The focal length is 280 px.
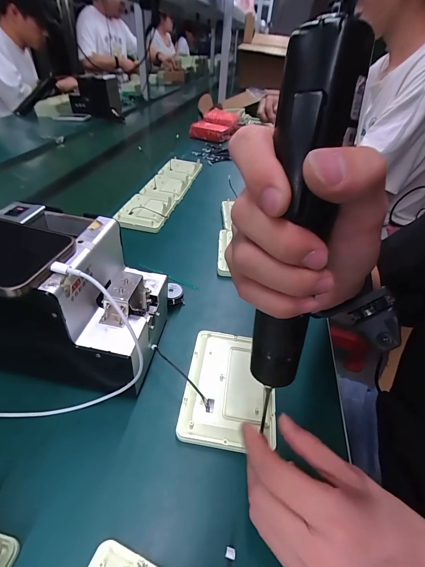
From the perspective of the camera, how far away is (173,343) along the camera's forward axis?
0.38 meters

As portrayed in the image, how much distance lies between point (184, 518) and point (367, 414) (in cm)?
34.8

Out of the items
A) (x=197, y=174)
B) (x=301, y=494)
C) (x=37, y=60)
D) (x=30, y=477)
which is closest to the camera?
(x=301, y=494)

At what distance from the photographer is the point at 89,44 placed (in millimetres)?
1920

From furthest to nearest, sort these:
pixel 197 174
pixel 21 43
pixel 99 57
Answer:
pixel 99 57, pixel 21 43, pixel 197 174

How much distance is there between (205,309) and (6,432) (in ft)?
0.86

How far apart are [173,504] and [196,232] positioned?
1.566 ft

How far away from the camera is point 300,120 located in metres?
0.13

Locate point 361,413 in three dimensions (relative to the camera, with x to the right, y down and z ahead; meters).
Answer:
(0.241, 0.211, 0.460)

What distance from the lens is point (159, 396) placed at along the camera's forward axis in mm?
314

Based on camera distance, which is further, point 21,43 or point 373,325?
point 21,43

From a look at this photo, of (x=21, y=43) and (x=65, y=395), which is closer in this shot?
(x=65, y=395)

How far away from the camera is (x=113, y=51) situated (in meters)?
2.02

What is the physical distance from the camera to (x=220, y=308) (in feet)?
1.42

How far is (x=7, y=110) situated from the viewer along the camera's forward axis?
1.26m

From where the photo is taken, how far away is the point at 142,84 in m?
1.72

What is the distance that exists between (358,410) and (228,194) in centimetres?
70.6

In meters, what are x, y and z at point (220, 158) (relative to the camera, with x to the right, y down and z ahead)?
(0.027, -0.412, 0.934)

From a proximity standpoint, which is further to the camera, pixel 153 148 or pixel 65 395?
pixel 153 148

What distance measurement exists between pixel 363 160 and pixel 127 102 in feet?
5.85

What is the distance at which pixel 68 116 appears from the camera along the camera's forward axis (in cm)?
120.1

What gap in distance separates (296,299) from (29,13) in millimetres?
1701

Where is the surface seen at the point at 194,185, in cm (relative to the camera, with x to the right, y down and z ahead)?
(-4.8, -27.0, 78.0)
